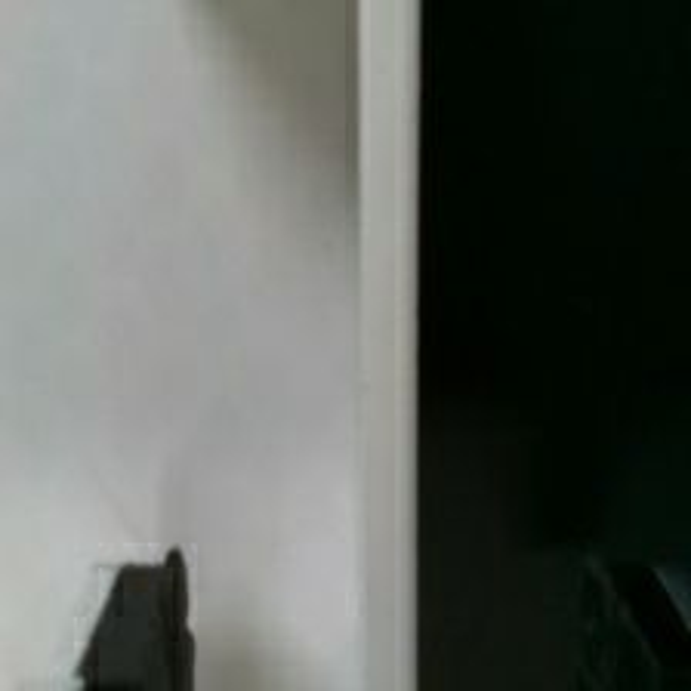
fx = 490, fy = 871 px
### what is distance of point [455, 603] to the camera
9.7 cm.

### Tell me the distance from the viewpoint to point [615, 353].
9.0 cm.

### In this photo, does point [214, 205] lie less than 4 cm from the point the shot was taken from?
No.

### Give me the direct distance from point [214, 205] to point [343, 171].
2.3 cm.

### So how far away from us is point [20, 492] in this picture?
9.2 cm.

### distance camera point [501, 562]
9.6 cm.

### how far away is point [343, 171] from the camera in this shot
8.4 cm.

